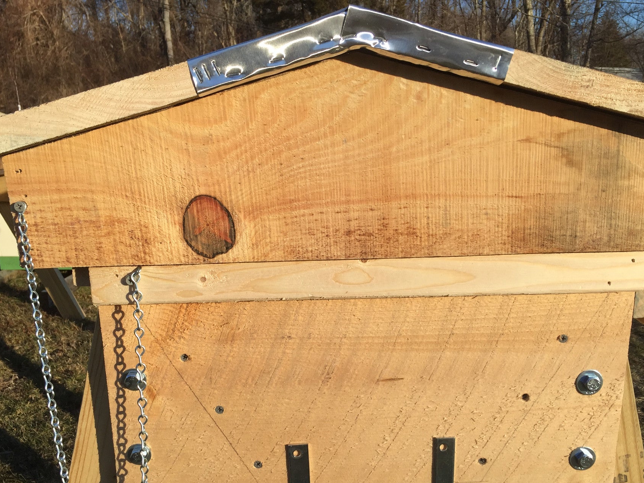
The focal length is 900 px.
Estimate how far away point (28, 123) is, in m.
0.783
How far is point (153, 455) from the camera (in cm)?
89.5
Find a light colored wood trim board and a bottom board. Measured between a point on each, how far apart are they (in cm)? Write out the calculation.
Light colored wood trim board: at (380, 278), depth ≈ 84.6 cm
Bottom board: at (368, 396), depth ≈ 87.8 cm
Offset across the image ≈ 11.6 cm
Depth offset = 87.8 − 84.6 = 3.2 cm
Distance = √(offset across the image² + depth offset²) = √(11.6² + 3.2²) = 12.0 cm
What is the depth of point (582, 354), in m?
0.866
